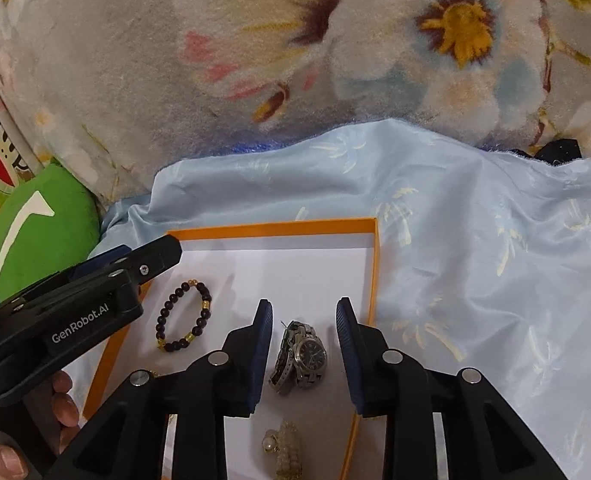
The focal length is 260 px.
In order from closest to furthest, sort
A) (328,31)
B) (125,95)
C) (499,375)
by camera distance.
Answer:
(499,375) < (328,31) < (125,95)

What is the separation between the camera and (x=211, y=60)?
0.206 meters

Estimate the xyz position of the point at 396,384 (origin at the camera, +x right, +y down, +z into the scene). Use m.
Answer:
(0.029, 0.041, 0.064)

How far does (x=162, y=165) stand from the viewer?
0.334 m

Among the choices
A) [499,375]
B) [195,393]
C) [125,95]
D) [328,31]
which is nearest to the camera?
[195,393]

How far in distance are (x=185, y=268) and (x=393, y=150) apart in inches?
8.75

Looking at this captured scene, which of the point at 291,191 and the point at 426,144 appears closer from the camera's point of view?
the point at 426,144

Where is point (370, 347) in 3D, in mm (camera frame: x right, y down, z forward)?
(26, 37, 84)

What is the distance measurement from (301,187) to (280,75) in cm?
11.1

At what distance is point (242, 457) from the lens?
0.120m

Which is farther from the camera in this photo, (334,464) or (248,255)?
(248,255)

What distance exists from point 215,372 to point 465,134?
27.9 cm

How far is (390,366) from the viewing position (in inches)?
2.77

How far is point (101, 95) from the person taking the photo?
0.787ft

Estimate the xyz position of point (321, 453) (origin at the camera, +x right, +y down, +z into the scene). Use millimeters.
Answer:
(13, 118, 112)

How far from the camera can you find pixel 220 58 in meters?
0.204

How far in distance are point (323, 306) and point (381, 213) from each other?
84 millimetres

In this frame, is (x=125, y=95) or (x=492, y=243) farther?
(x=125, y=95)

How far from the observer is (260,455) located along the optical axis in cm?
11.9

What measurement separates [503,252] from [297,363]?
15.4 cm

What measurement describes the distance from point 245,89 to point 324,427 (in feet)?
0.941

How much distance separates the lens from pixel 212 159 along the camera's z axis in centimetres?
26.2

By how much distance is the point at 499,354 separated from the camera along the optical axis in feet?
0.360
